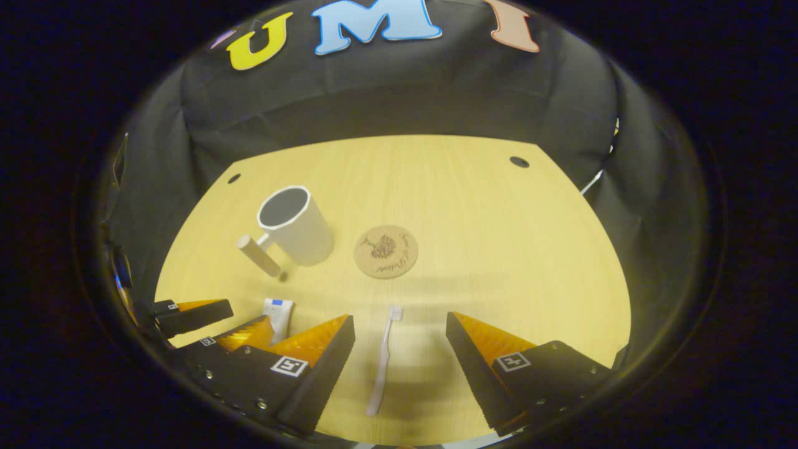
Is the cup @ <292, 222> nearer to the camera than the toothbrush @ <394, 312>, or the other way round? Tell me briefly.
That would be the cup.
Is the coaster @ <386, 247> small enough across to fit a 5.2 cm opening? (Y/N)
N.
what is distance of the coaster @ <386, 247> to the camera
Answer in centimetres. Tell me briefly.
Around 27.1 cm.
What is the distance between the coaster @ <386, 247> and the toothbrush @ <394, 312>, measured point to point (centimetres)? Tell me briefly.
approx 9.8 cm
